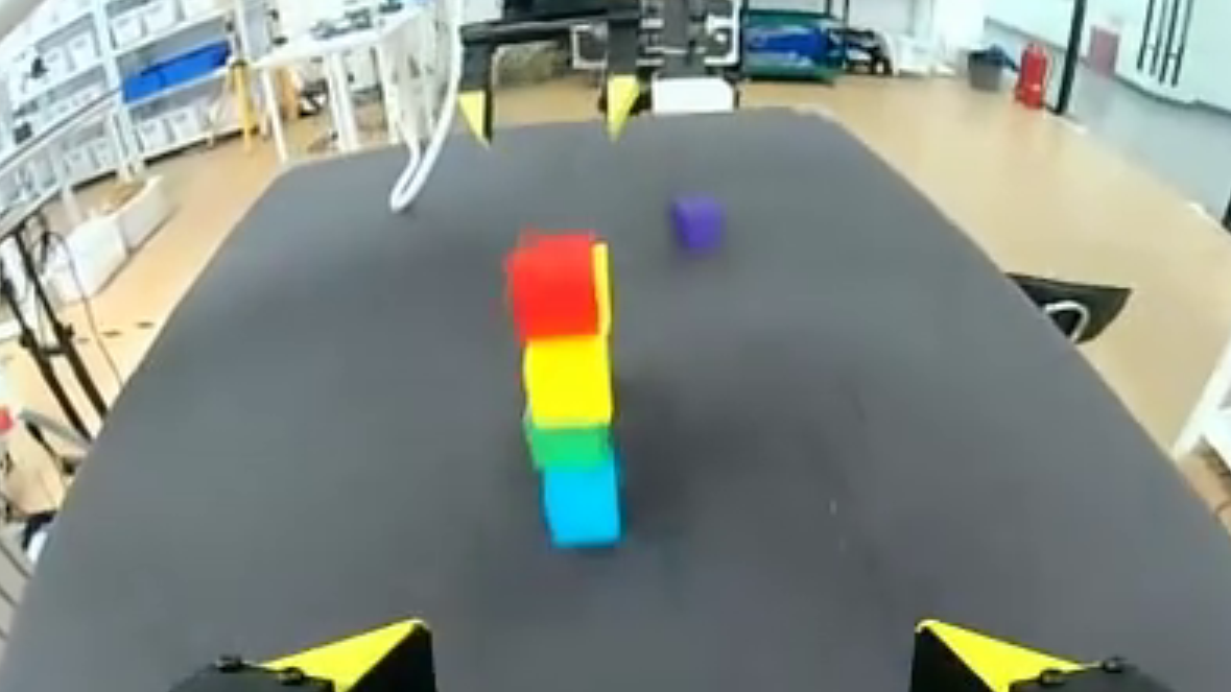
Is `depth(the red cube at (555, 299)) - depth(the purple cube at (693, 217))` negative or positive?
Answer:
negative
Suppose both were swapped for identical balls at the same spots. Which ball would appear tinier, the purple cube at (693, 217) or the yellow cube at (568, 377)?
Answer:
the purple cube
